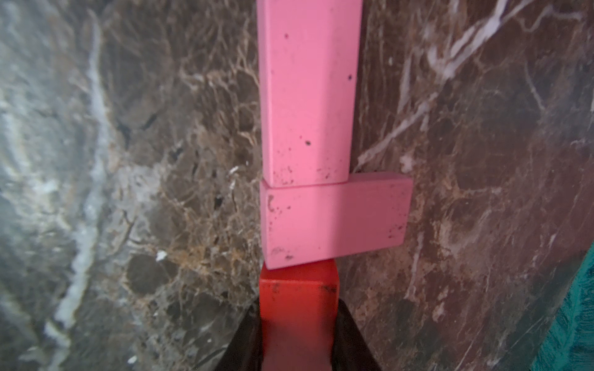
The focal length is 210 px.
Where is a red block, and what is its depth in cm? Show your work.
Pixel: (299, 288)
Edges: (260, 315), (336, 315)
Apparent size = 336 - 260 = 76 px
True size: about 2.9 cm
Depth = focal length * true size / apparent size = 210 * 2.9 / 76 = 8.0 cm
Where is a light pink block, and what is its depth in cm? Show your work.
Pixel: (334, 217)
Edges: (335, 184), (340, 256)
Apparent size = sqrt((340 - 335)^2 + (256 - 184)^2) = 72 px
True size: about 2.8 cm
Depth = focal length * true size / apparent size = 210 * 2.8 / 72 = 8.2 cm
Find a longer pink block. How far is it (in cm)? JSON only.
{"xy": [308, 93], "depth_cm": 6.4}
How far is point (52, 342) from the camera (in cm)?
7.5
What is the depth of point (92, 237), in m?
0.07
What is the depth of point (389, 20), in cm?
7.9
